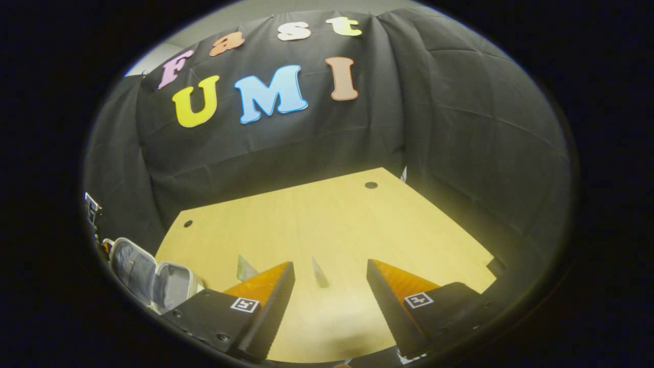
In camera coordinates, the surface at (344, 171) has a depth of 86.4 centimeters.
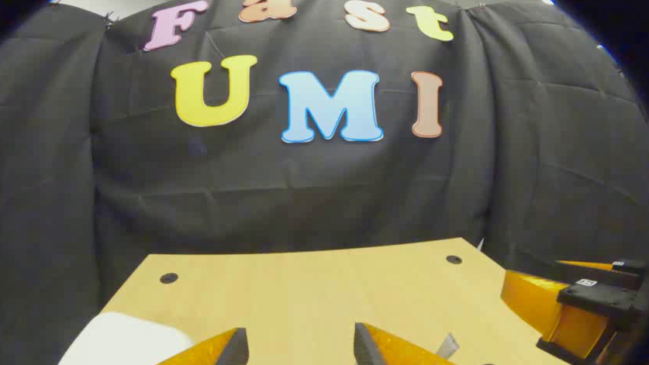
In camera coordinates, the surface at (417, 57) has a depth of 85.8 centimeters.
